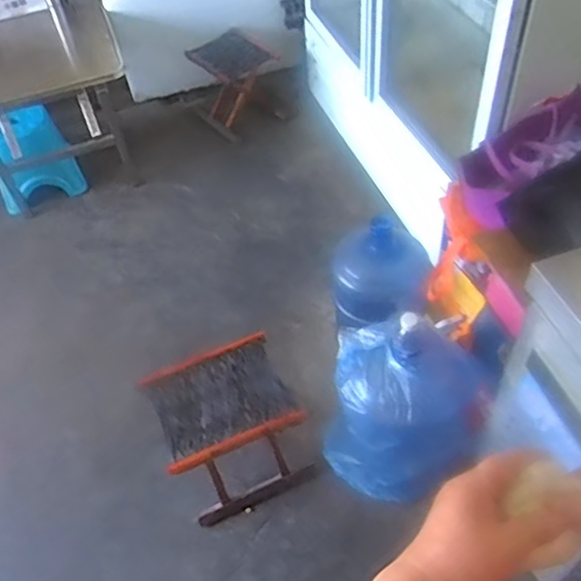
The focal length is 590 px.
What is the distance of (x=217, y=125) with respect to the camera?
8.109ft

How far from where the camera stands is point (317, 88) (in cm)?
225.9

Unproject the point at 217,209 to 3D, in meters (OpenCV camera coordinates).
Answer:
(-0.269, -0.299, 2.193)

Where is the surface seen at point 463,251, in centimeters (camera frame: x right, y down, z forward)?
(38.3, -8.6, 130.9)

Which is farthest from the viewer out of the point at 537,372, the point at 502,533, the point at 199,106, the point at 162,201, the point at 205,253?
the point at 199,106

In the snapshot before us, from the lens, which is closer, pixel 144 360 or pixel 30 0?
pixel 144 360

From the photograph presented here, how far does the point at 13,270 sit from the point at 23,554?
0.85 m

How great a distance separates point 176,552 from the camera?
1.38 metres

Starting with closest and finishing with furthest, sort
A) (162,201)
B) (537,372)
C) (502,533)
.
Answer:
(502,533), (537,372), (162,201)

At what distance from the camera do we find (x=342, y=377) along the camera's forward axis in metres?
1.22

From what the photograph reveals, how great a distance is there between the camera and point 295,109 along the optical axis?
2337 mm

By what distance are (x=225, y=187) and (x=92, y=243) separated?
0.54 m

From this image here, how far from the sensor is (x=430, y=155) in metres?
1.70

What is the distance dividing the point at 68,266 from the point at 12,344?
28.3cm

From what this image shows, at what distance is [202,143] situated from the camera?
7.728 ft

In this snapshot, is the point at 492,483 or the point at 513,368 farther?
the point at 513,368

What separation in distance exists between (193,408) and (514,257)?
75.6 centimetres

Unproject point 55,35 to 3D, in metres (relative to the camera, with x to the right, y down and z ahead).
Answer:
(-0.942, -1.023, 2.384)

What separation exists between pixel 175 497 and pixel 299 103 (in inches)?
61.34

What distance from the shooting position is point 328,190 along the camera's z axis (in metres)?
2.21

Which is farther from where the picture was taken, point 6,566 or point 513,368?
point 6,566

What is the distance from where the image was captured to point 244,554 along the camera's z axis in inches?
53.26

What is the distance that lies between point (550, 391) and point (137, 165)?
1853 mm
